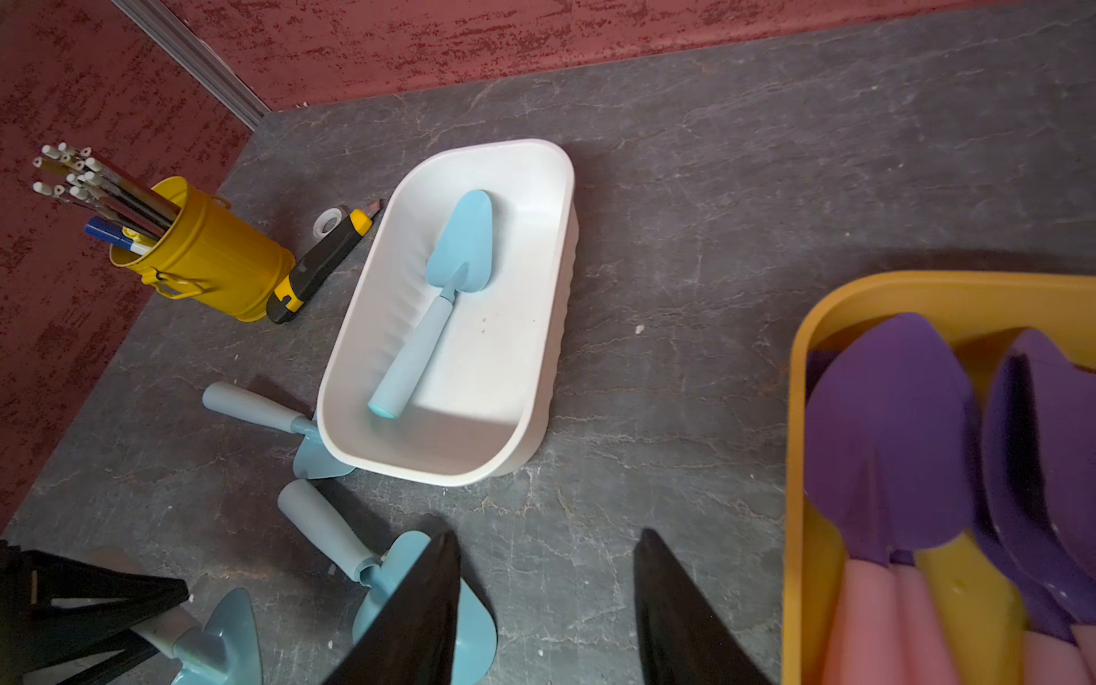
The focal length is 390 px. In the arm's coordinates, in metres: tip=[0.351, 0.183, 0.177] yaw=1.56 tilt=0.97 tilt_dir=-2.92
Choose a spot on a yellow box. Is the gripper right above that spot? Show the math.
Yellow box: pixel (949, 290)
Where the gripper would land: (632, 549)
Offset right in the image ≈ 0.165 m
Offset up in the image ≈ 0.102 m
Image right, in the arm's axes = (cos(yaw), sin(yaw)) = (cos(1.56), sin(1.56)) = (0.011, 1.000)
Image up, in the arm's axes = (-sin(yaw), cos(yaw)) = (-1.000, 0.011)
Move = offset right · image right + offset up · image up = 0.165 · (0.011, 1.000) + 0.102 · (-1.000, 0.011) = (-0.100, 0.166) m
Goal = tip + move = (0.351, 0.183) + (-0.100, 0.166) = (0.251, 0.349) m
Length of the move = √((-0.100)² + 0.166²) = 0.194 m
Lined up (within 0.02 m)? 0.194 ≥ 0.02, so no
